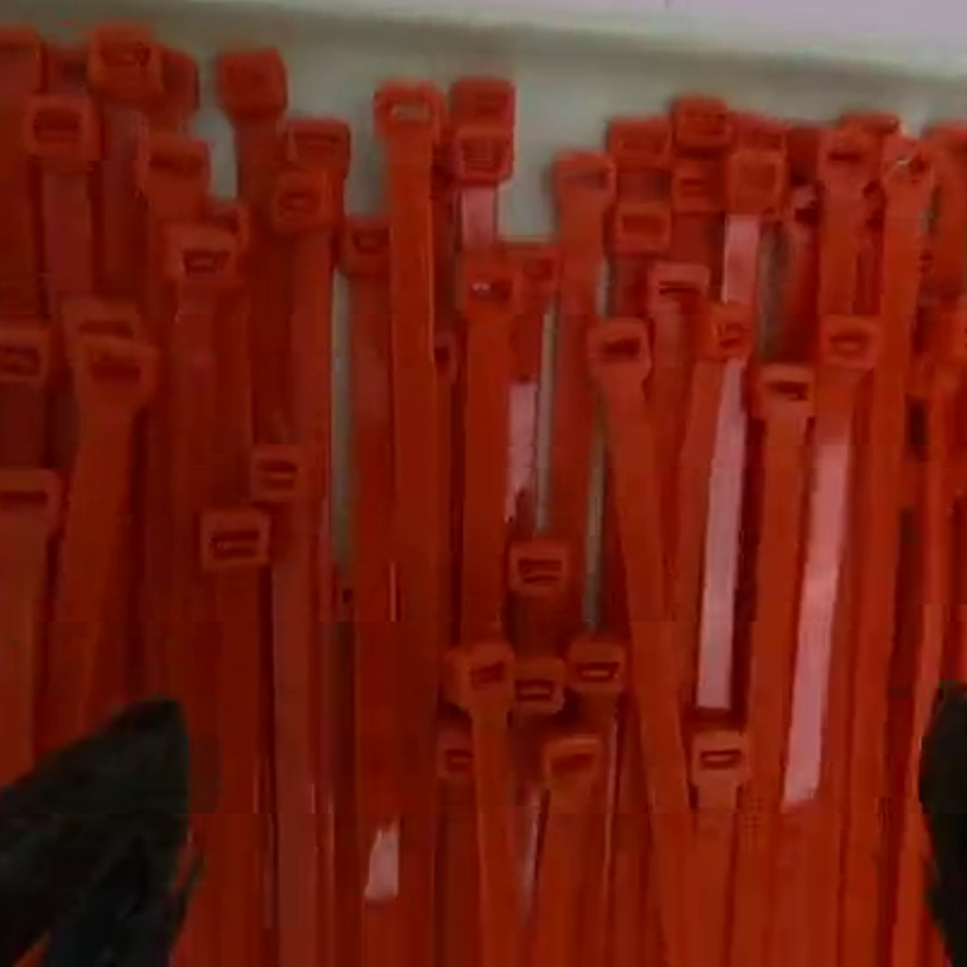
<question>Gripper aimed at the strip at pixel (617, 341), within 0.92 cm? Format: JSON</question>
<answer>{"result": false}</answer>
